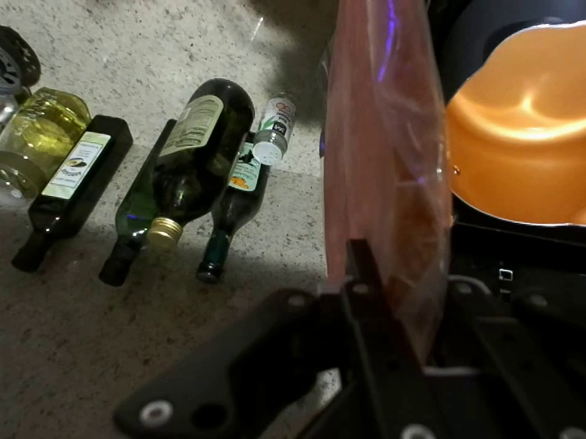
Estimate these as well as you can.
Q: By what amount is the point at <40, 353> deeper than the point at <394, 197>? I need it in mm. Number only.
A: 424
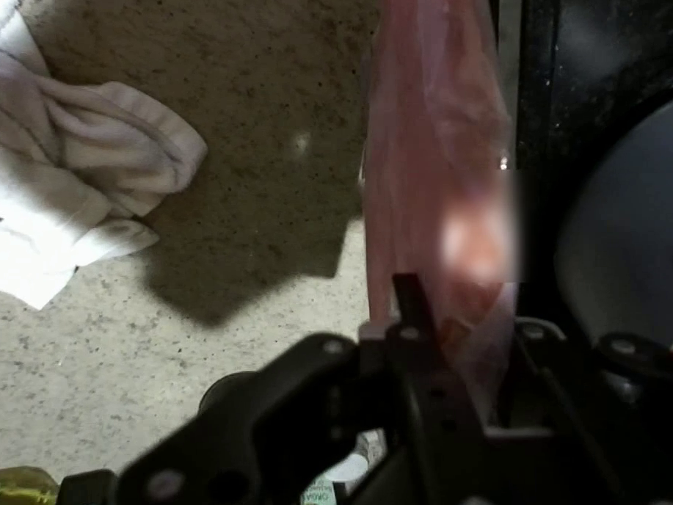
Q: By what amount is the point at <138, 326> deeper than the point at <631, 271>? I need it in mm. Number only.
A: 165
